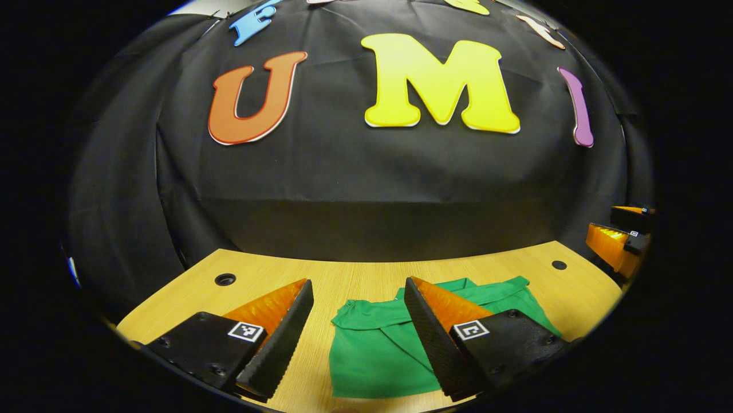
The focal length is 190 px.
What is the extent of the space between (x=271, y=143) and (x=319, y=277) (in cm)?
36.1

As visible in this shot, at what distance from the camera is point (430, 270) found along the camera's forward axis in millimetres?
412

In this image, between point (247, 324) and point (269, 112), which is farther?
point (269, 112)

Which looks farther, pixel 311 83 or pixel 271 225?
pixel 271 225

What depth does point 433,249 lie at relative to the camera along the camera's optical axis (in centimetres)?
42.8

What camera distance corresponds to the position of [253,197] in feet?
1.220

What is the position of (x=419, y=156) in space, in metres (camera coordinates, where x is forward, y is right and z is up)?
(0.336, 0.108, 0.120)

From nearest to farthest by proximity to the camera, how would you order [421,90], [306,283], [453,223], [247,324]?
[247,324] < [306,283] < [421,90] < [453,223]

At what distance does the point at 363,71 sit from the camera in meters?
0.280

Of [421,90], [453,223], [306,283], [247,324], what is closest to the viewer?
[247,324]

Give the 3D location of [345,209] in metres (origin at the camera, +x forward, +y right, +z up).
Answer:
(0.392, -0.041, 0.001)

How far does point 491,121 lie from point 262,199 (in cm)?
56.1

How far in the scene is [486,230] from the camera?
0.417 metres

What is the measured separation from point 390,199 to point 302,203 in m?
0.189

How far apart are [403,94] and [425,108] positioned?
0.182 ft

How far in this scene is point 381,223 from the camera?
405 mm

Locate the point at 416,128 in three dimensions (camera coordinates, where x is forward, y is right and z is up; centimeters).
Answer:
(32.0, 10.3, 18.2)

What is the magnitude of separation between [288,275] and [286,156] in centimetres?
30.7

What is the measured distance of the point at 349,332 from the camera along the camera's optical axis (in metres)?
0.251

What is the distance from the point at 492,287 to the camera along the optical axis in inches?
11.88

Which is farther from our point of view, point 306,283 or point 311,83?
point 311,83

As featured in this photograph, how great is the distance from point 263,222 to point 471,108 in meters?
0.571

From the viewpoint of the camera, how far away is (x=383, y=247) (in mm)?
428
